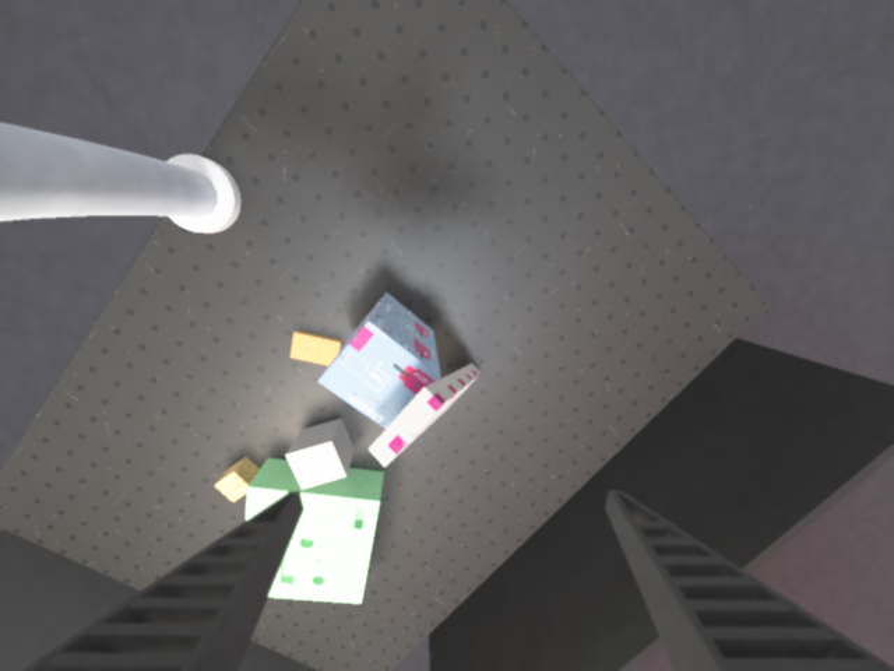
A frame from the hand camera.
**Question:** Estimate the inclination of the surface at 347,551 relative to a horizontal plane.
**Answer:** 0°.

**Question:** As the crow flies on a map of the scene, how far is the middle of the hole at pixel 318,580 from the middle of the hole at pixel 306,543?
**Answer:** 3.0 inches.

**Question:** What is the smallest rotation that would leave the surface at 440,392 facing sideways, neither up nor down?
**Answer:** 1°.

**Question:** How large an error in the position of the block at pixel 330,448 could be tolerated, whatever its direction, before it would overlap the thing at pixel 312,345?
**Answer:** 3.5 inches.

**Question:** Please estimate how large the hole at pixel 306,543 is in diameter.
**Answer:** 0.9 inches.

